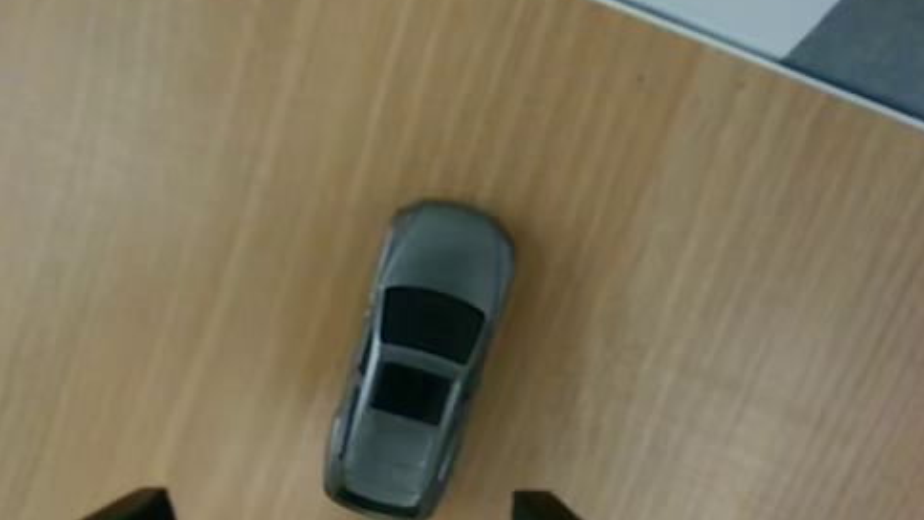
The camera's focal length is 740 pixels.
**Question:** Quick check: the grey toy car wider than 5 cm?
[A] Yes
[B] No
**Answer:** B

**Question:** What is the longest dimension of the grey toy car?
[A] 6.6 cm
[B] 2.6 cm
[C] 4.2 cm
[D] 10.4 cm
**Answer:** A

